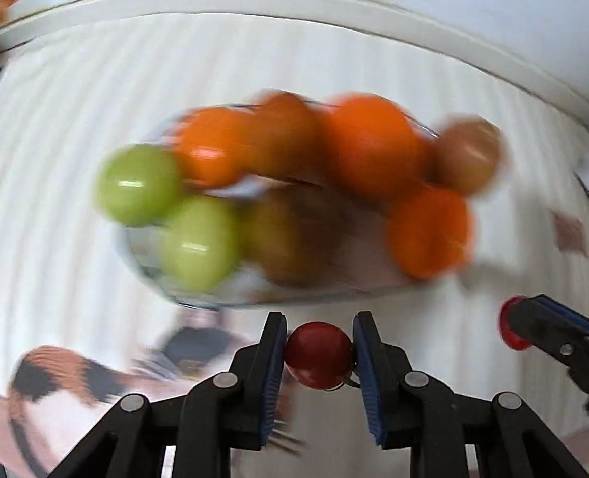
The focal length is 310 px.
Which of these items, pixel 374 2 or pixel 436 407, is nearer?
pixel 436 407

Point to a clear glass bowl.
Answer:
(152, 270)

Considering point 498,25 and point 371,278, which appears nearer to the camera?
point 371,278

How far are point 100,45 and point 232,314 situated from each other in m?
0.367

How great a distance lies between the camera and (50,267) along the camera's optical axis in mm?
211

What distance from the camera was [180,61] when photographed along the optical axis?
28.2 cm

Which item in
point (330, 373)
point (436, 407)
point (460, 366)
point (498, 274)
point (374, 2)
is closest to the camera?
point (436, 407)

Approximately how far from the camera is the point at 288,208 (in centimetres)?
17.7

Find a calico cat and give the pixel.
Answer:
(60, 377)

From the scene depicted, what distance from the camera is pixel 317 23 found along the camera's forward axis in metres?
0.318

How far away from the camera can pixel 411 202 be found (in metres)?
0.188

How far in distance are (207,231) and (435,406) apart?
149mm

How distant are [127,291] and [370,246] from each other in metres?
0.192

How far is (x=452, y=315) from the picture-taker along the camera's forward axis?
235 mm

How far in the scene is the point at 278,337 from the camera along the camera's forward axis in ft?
0.343

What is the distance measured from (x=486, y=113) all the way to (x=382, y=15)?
0.581 ft

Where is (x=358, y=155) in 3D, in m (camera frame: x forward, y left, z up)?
(0.186, -0.039, 0.052)

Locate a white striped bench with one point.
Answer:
(493, 331)

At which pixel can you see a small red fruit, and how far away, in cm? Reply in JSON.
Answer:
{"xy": [317, 354], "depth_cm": 10.6}

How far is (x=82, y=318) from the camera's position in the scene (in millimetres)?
204

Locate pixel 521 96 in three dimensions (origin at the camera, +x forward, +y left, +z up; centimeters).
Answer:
(33.4, -32.9, 21.3)
